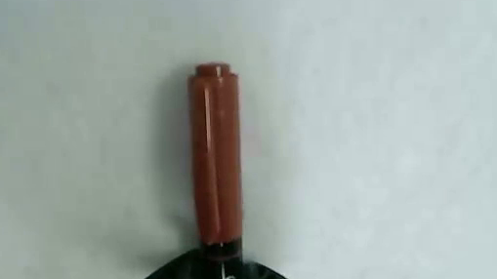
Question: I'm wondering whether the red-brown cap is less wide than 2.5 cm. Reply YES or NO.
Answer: YES

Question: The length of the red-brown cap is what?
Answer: 5.0 cm

